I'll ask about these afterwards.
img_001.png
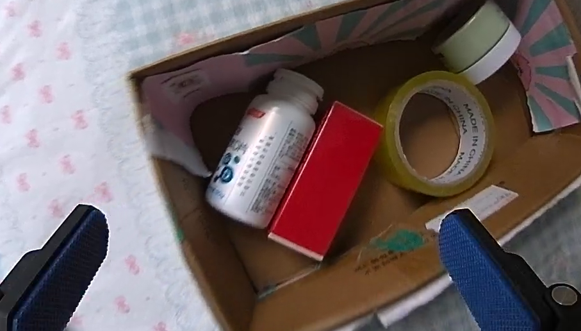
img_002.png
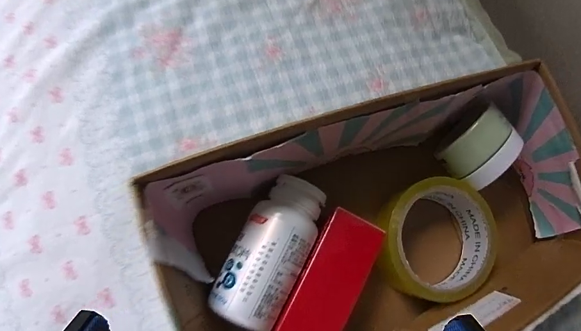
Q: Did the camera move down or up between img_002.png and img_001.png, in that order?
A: down
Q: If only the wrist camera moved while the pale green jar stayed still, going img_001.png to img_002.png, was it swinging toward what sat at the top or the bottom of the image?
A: the top
